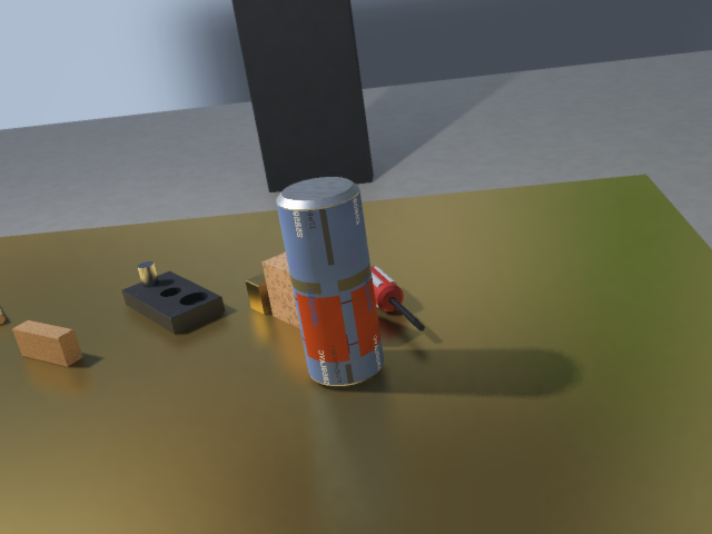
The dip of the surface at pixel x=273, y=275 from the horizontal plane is 90 deg.
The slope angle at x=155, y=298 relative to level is 1 deg.
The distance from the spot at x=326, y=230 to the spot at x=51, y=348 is 27 centimeters.
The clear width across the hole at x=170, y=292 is 2 centimeters.
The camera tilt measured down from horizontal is 24 deg.
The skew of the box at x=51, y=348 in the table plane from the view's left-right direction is 31 deg.
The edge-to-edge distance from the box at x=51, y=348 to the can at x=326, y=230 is 19 centimeters.
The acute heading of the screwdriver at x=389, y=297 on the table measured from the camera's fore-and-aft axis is 17 deg.
